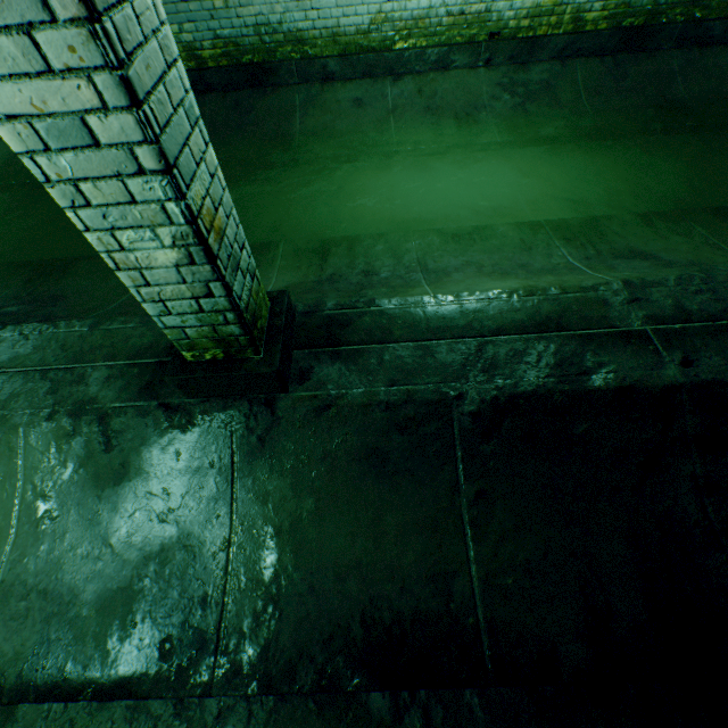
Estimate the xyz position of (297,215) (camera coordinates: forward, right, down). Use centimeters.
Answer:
(403, -74, -164)

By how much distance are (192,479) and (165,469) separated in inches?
6.9

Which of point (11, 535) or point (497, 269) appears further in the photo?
point (497, 269)

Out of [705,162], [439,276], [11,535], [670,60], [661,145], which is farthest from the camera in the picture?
[670,60]

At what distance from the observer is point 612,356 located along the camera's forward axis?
2131 mm

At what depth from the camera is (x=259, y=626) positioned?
178 centimetres

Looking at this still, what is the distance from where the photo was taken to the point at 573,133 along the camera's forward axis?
174 inches

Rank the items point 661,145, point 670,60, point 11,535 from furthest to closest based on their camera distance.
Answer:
1. point 670,60
2. point 661,145
3. point 11,535

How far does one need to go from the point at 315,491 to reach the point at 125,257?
56.5 inches

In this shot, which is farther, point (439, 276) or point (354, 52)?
point (354, 52)

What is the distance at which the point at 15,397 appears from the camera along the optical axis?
2252 millimetres

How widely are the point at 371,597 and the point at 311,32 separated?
619cm

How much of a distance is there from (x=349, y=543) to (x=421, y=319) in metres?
1.41

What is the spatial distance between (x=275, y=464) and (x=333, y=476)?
336mm

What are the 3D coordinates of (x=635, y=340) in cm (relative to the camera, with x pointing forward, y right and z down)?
(219, 163, -14)

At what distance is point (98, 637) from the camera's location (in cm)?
180

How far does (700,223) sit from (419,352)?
3.12m

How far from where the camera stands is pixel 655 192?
151 inches

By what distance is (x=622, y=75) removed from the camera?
480 centimetres

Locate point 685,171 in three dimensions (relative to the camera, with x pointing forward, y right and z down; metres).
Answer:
(4.02, 3.55, -2.13)

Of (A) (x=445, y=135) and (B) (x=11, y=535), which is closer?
(B) (x=11, y=535)

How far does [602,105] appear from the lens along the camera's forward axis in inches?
185

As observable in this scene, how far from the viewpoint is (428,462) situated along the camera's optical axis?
6.62ft
